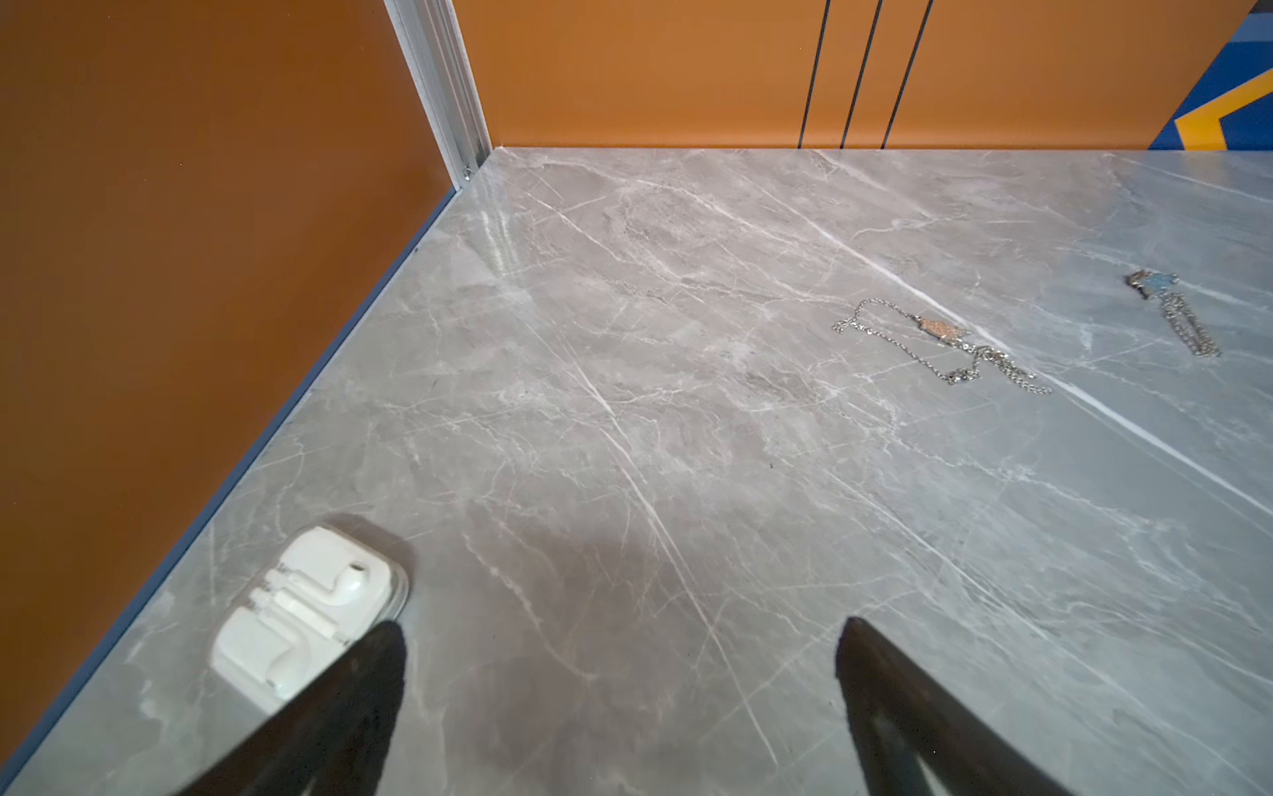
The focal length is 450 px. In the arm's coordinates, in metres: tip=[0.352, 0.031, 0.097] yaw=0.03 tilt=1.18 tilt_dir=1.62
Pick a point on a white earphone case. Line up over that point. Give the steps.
White earphone case: at (303, 615)
Going straight down, the gripper lands at: (639, 708)
Error right in the picture ≈ -0.131 m
Error up in the picture ≈ 0.029 m
Picture right, in the arm's axes = (cos(yaw), sin(yaw)) = (cos(0.03), sin(0.03)) = (1.000, 0.030)
Picture up, in the arm's axes = (-sin(yaw), cos(yaw)) = (-0.030, 1.000)
Move = error right * picture right + error up * picture up = -0.131 * (1.000, 0.030) + 0.029 * (-0.030, 1.000) = (-0.132, 0.025) m
Goal = tip + move = (0.352, 0.031) + (-0.132, 0.025) = (0.220, 0.056) m
Length of the move = sqrt((-0.132)^2 + 0.025^2) = 0.134 m
Lined up before moving (within 0.02 m)? 0.134 >= 0.02, so no
